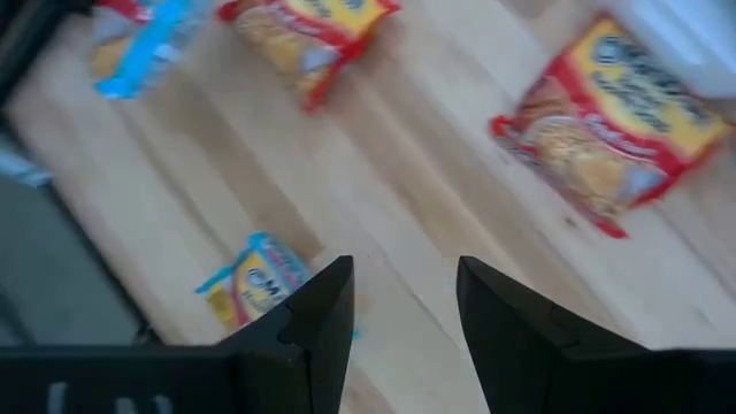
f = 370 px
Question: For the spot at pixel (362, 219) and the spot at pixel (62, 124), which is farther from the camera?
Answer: The spot at pixel (62, 124), it's more distant.

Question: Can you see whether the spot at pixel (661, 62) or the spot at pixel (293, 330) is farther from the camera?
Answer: The spot at pixel (661, 62) is farther.

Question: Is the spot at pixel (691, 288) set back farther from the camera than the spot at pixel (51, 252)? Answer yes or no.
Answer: no

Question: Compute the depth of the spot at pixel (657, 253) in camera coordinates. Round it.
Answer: Roughly 30 cm.

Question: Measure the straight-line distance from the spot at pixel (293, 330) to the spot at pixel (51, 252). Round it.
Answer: My estimate is 57 cm.

